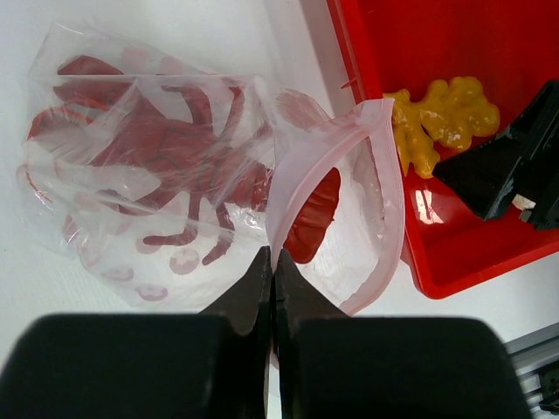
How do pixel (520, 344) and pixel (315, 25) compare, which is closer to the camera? Pixel (315, 25)
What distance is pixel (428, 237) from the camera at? 0.388 m
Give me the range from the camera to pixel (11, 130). 0.318 m
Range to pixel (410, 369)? 0.031 m
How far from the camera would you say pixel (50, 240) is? 0.337 m
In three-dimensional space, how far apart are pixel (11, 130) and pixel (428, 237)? 0.442 m
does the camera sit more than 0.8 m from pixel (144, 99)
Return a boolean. False
